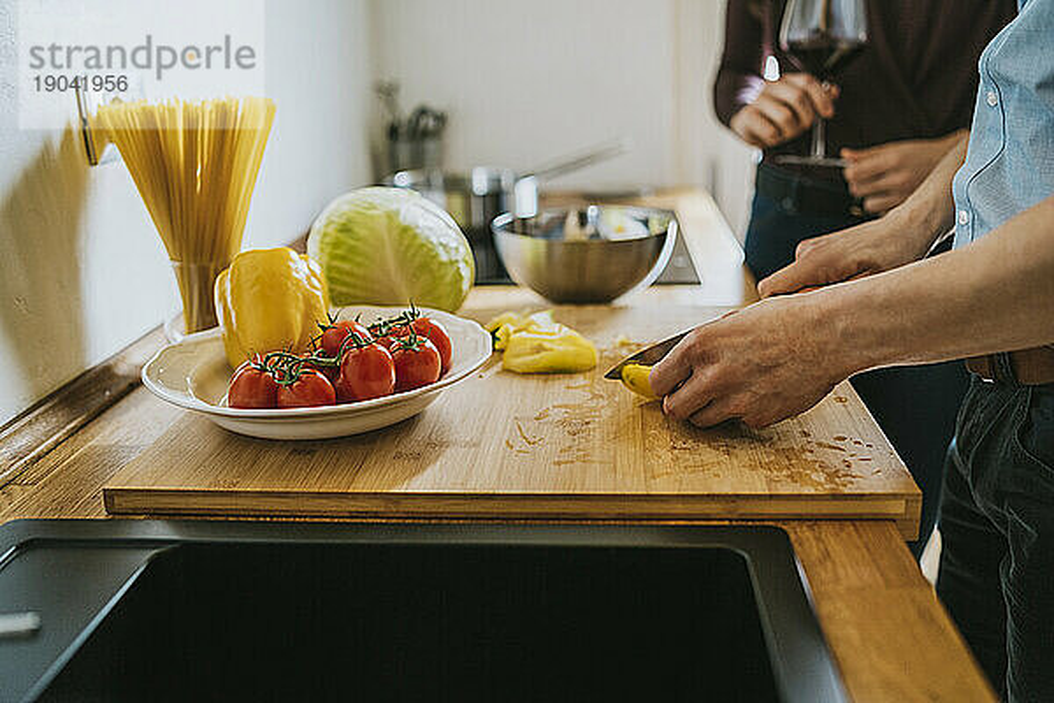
Which is closer: the stainless steel mixing bowl at pixel (585, 250), the yellow bell pepper at pixel (269, 303)?
Answer:
That would be the yellow bell pepper.
What would a ruler say the stainless steel mixing bowl at pixel (585, 250) is, lengthwise?
Answer:
It's 0.7 ft long.
What's the real length of the white ceramic bowl at pixel (209, 380), longest dimension?
Answer:
I'd put the white ceramic bowl at pixel (209, 380) at 1.0 ft.
